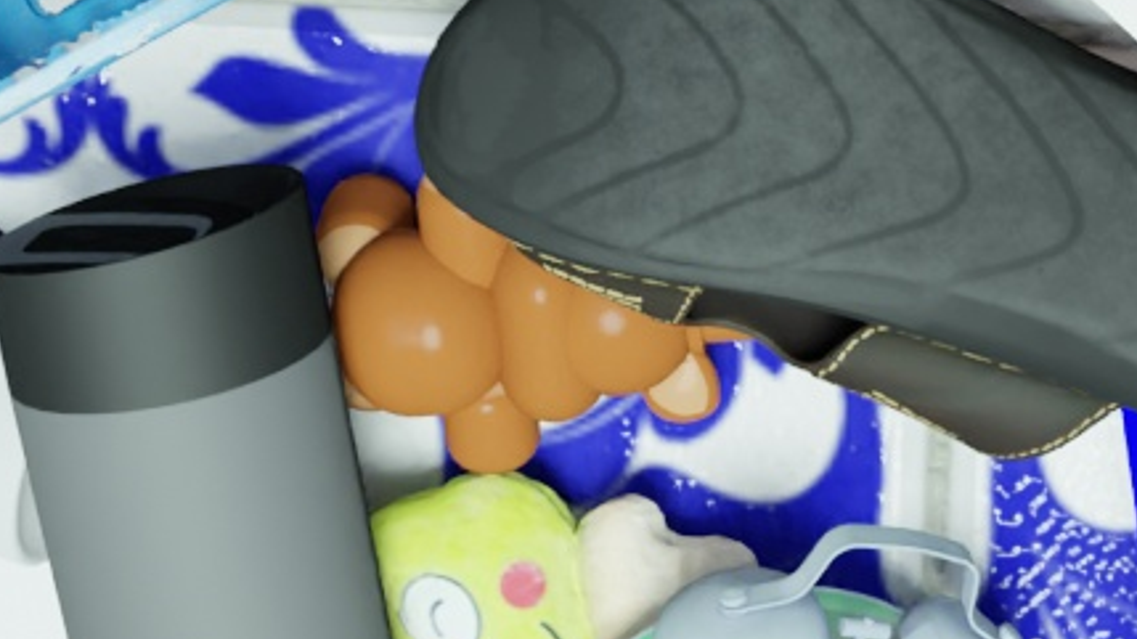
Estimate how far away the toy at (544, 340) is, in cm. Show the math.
Opposite edges: (323, 202), (710, 418)
True size ≈ 12.3 cm
Apparent size = √((710 - 323)² + (418 - 202)²) = 443 px
Focal length ≈ 2430 px
Depth = focal length · true size / apparent size = 2430 · 12.3 / 443 = 67.5 cm
